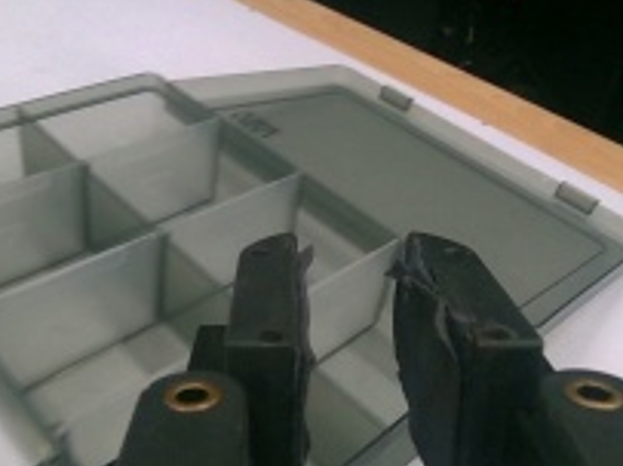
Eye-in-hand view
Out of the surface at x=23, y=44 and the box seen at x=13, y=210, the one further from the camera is the surface at x=23, y=44.
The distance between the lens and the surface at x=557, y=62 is 176 cm.
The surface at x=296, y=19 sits 54 cm from the camera.
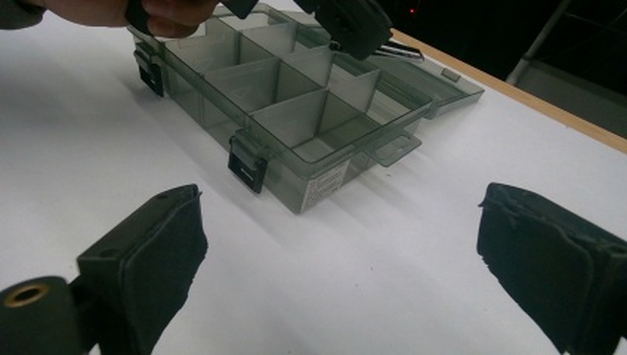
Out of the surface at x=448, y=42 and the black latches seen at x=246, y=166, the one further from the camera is the surface at x=448, y=42.
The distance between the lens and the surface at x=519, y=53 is 141 cm.
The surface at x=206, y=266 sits 15 cm from the camera.
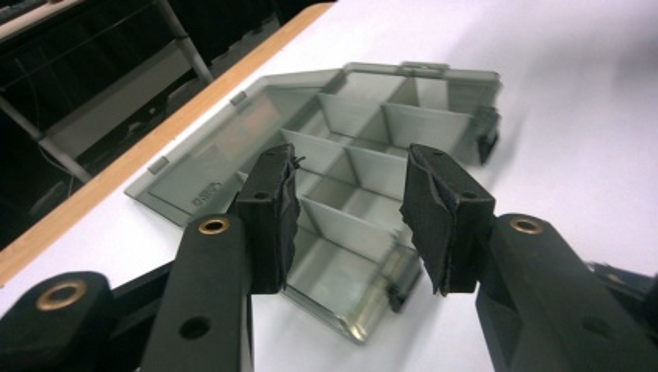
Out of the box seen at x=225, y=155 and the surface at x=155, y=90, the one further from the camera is the surface at x=155, y=90.
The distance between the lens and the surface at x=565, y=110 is 25 cm.
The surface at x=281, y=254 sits 9 cm from the camera.
